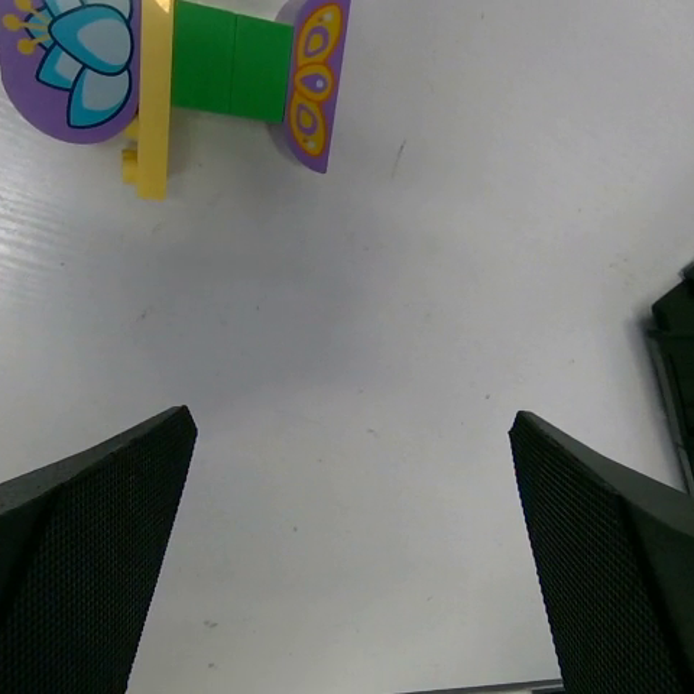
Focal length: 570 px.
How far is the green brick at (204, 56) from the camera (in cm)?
18.4
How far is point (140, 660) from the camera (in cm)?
34.3
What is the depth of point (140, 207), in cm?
22.8
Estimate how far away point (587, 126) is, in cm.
29.1
